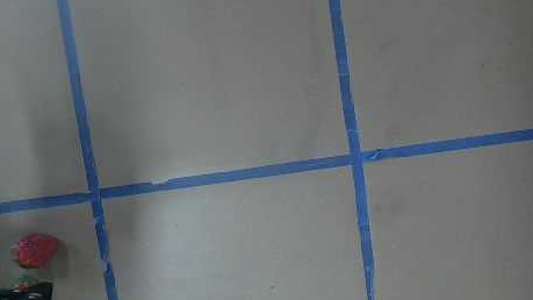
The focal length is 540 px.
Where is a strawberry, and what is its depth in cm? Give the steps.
Position in the image: (34, 249)
Edges: (35, 234), (35, 268)
Size in pixels = 268 − 234 = 34 px
True size ≈ 3.0 cm
Distance from the camera = focal length × true size / size in pixels = 540 × 3.0 / 34 = 47.6 cm
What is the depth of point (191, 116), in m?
0.489
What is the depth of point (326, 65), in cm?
48.3
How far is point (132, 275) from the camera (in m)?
0.505
